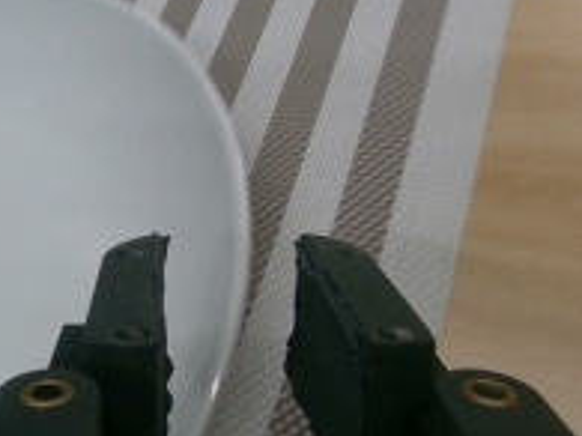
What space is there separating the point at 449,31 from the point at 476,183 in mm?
45

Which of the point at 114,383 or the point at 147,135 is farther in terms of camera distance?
the point at 147,135

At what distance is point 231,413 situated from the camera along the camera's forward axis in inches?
4.97

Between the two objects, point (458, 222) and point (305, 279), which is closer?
point (305, 279)

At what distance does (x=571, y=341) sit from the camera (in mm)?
126

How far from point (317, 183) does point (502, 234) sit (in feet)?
0.131

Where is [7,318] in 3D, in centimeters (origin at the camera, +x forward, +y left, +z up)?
(13.7, 6.4, -2.2)

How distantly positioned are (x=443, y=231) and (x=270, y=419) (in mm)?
52

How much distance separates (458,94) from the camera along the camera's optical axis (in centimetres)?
15.9

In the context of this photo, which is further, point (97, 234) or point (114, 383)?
point (97, 234)

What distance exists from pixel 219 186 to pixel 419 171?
1.91 inches

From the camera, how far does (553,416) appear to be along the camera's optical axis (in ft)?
0.234

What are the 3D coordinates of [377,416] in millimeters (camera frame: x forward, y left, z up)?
(75, -9, -23)

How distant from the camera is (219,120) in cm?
13.1

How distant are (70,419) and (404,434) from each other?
0.126 feet

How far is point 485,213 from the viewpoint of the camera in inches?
5.58

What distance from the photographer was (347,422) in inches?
3.08

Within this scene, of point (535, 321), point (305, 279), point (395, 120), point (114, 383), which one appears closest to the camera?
point (114, 383)

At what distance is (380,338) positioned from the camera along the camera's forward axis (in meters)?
0.074

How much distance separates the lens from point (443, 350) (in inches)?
5.03

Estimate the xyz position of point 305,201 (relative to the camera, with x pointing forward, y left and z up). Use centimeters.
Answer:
(15.0, -0.3, 0.4)

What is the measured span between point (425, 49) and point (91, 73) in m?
0.083

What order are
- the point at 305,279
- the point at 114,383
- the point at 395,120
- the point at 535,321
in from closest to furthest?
the point at 114,383 < the point at 305,279 < the point at 535,321 < the point at 395,120
